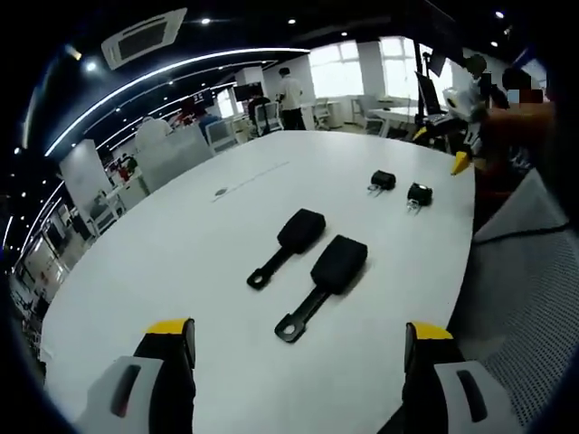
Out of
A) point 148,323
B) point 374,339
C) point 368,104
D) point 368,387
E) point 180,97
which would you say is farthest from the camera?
point 180,97

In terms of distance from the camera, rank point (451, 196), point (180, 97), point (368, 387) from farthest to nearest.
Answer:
point (180, 97) → point (451, 196) → point (368, 387)

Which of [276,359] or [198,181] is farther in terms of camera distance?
[198,181]

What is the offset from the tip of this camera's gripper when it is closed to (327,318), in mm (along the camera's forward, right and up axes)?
(89, 30, -42)

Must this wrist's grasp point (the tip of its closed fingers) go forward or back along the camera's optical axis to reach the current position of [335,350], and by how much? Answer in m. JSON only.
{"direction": "forward", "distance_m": 0.059}

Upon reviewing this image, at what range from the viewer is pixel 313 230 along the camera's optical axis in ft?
0.97

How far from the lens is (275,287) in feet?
0.82

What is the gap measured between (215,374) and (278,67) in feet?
17.82

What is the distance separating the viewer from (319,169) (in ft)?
1.56

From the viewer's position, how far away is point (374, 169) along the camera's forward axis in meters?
0.43

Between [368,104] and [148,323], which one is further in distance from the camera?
[368,104]

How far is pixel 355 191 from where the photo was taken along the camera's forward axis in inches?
14.72

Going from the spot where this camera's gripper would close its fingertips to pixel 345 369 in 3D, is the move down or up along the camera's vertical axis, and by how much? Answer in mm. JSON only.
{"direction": "down", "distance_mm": 83}

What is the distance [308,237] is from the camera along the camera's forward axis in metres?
0.29

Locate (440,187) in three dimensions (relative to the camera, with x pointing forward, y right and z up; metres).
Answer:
(0.333, 0.312, 0.098)

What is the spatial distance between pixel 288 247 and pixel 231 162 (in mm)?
556

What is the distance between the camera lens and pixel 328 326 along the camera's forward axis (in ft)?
0.65

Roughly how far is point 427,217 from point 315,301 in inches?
9.45

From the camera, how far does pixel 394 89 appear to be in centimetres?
250.8

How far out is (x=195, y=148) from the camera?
1.01m

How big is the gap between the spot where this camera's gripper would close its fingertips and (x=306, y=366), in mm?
99

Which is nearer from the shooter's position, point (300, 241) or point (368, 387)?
point (368, 387)

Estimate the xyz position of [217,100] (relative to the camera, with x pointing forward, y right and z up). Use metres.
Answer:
(4.043, -2.242, 3.615)

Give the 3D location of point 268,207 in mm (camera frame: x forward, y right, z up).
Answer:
(390, -63, 50)

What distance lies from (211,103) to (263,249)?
5.69m

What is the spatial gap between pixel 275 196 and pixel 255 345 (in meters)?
0.31

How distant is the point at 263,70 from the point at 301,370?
5.73 metres
